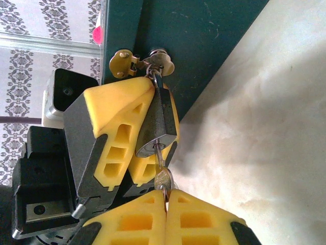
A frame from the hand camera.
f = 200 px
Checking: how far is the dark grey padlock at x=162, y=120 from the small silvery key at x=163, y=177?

Best guess: 2.8 centimetres.

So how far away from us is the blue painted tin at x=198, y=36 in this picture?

Somewhere near 10.9 centimetres.

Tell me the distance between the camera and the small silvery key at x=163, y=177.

Estimated at 9.3 centimetres.

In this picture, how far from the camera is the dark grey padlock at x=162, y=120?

Depth: 9.9 centimetres.

